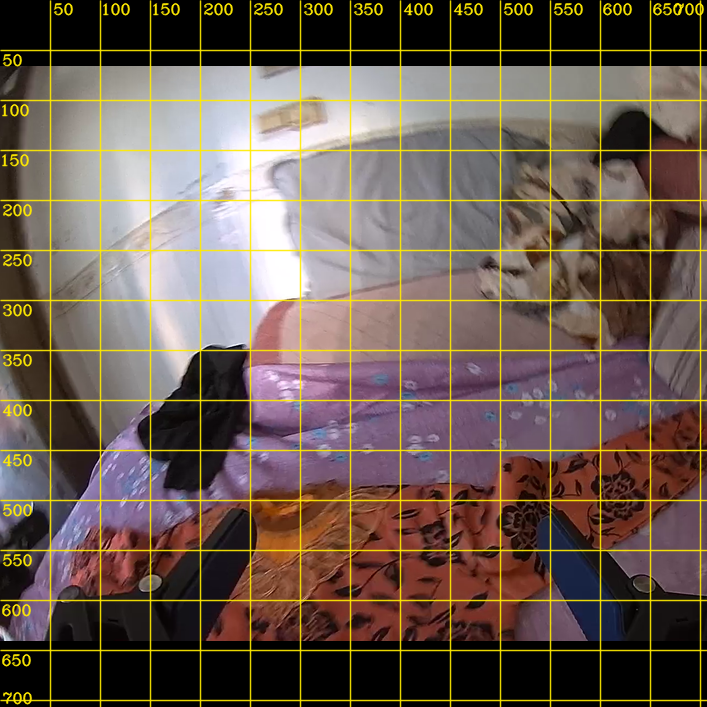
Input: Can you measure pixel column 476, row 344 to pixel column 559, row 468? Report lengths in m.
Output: Roughly 0.352 m
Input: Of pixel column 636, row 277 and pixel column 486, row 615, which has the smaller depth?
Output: Pixel column 486, row 615
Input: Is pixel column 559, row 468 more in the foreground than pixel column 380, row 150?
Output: Yes
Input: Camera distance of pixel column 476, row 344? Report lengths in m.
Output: Roughly 0.680 m
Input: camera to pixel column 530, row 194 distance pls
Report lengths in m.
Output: Roughly 0.627 m
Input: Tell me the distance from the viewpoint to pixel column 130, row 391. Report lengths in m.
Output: Roughly 1.073 m
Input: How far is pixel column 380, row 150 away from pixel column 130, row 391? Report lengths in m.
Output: Roughly 1.142 m
